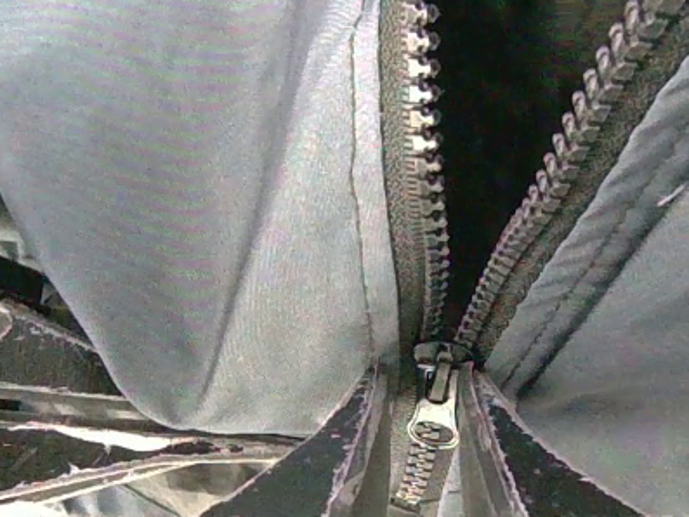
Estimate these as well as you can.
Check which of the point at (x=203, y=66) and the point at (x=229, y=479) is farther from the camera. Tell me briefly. The point at (x=229, y=479) is deeper.
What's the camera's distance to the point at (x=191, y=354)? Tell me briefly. 15.0 cm, roughly.
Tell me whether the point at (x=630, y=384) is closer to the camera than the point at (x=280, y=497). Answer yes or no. no
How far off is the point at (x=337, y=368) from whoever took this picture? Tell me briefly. It's 13.5 cm away.
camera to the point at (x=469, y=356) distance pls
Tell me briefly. Estimated at 13.8 cm.
